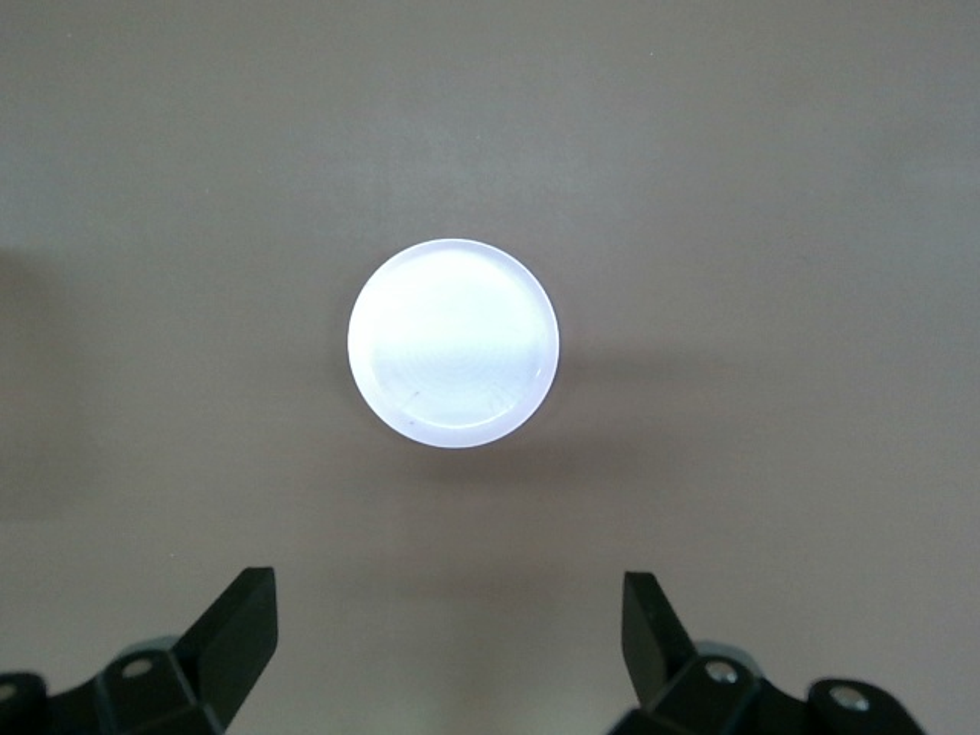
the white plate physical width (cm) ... 18
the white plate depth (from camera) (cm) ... 52
